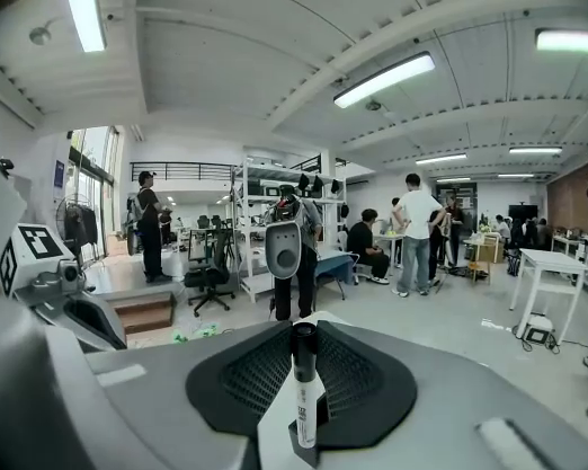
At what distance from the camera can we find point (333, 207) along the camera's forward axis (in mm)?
3527

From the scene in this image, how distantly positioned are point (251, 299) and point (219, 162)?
771.4 centimetres

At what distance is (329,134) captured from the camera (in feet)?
10.840

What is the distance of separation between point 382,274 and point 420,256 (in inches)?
28.53

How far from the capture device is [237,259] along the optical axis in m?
2.697

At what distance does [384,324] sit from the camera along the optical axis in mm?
1582

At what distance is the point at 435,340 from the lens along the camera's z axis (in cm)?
116.2

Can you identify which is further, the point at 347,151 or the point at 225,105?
the point at 347,151

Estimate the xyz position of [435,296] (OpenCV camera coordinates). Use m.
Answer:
(2.046, 0.899, 1.924)

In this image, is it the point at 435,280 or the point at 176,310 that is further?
the point at 435,280

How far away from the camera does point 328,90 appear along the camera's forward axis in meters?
1.968

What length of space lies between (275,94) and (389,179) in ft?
15.198

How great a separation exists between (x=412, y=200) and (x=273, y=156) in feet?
25.682

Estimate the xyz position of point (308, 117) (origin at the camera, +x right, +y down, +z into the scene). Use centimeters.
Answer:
(22.4, -208.2, 269.0)

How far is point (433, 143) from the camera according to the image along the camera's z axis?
10.220ft

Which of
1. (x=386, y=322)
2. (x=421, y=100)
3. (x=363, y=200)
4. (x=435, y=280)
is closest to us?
(x=386, y=322)

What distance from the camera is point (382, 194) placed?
5289mm

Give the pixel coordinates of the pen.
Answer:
(305, 397)
